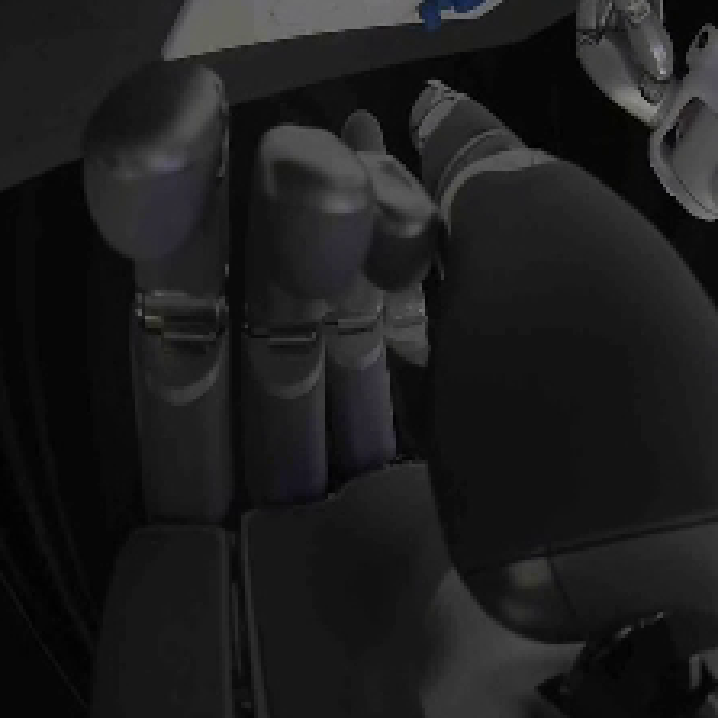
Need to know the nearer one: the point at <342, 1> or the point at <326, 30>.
point at <342, 1>
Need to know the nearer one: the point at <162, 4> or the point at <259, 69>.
point at <162, 4>
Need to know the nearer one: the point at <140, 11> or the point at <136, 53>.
point at <140, 11>
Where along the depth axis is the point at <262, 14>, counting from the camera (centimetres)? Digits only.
22.6
